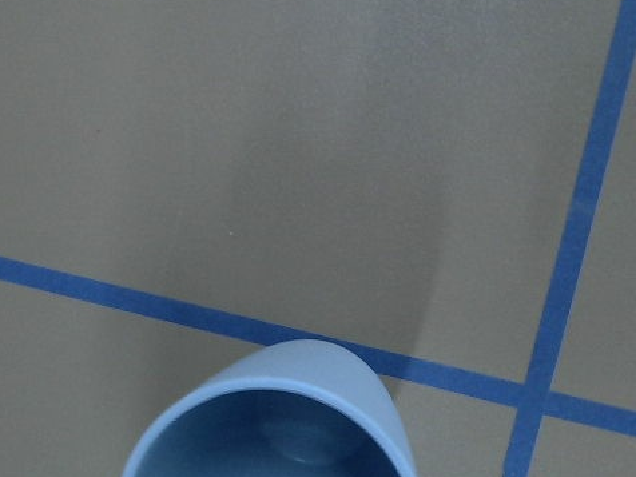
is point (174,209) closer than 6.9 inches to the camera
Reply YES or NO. NO.
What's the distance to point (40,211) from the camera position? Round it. 10 inches.
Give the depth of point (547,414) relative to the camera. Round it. 10 inches.
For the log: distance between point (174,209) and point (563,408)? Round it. 7 inches.
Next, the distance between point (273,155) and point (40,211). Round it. 4 inches.
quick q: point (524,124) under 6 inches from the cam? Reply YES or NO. NO.
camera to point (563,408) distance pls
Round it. 10 inches.
